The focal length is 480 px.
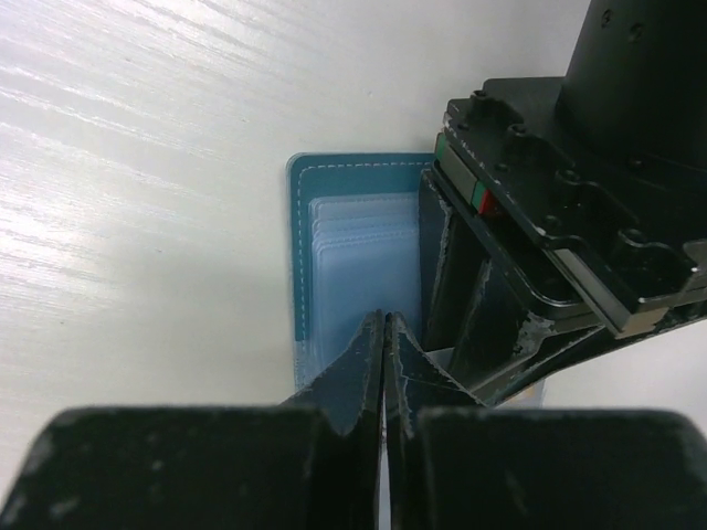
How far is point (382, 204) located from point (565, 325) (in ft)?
0.234

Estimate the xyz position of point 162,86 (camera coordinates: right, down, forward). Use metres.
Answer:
(-0.050, -0.047, 0.129)

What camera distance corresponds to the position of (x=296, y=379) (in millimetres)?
157

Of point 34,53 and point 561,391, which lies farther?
point 561,391

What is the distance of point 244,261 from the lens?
0.477ft

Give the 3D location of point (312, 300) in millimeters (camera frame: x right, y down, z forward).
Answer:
(-13, 11, 151)

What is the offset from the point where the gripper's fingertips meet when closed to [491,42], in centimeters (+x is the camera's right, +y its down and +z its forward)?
(3.8, -9.4, 1.1)

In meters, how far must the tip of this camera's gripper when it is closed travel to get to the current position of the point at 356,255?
0.022

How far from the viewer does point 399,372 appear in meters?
0.094

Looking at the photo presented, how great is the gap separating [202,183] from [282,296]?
41 mm

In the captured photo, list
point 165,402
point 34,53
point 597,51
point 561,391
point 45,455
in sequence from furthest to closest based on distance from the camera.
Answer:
1. point 561,391
2. point 165,402
3. point 34,53
4. point 597,51
5. point 45,455

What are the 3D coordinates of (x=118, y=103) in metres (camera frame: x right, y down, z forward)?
(-0.060, -0.042, 0.127)

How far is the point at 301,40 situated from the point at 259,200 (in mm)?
48

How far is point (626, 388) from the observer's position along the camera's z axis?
22.2 cm

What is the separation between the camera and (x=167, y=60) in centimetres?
12.9

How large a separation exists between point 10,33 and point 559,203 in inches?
5.14

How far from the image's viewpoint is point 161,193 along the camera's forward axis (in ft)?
0.441

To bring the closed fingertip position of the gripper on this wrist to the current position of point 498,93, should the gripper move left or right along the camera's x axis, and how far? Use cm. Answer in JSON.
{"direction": "right", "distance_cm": 2.8}

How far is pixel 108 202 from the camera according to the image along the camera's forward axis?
0.130 metres

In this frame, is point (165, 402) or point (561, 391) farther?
point (561, 391)

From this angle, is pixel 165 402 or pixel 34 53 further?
pixel 165 402

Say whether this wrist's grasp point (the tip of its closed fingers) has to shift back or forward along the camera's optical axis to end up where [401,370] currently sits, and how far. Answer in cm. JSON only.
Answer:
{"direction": "back", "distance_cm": 5.5}

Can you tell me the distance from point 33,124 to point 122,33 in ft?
0.102

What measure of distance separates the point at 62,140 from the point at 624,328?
13.5cm

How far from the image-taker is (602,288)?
0.277 feet

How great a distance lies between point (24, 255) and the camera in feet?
0.414

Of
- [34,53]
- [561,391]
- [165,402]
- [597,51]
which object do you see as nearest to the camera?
[597,51]
